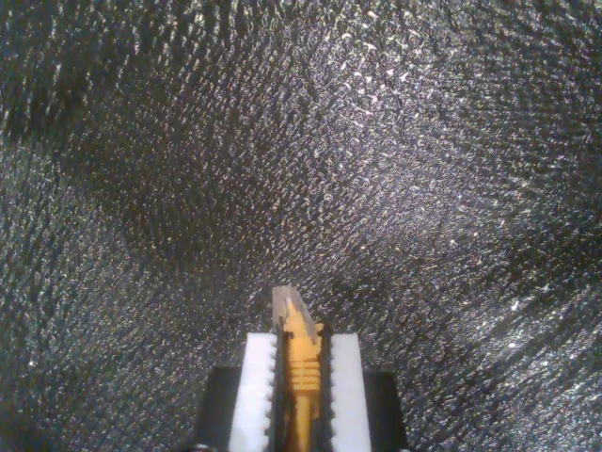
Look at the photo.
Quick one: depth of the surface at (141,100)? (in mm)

Estimated at 373 millimetres.

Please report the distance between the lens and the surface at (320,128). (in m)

Maybe 0.35 metres.

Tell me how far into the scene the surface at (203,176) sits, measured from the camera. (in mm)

357 millimetres.

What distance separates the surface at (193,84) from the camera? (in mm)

It's roughly 366 millimetres from the lens.

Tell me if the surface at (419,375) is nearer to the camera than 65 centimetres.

yep

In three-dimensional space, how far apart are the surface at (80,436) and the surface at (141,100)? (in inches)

Straight line: 8 inches.

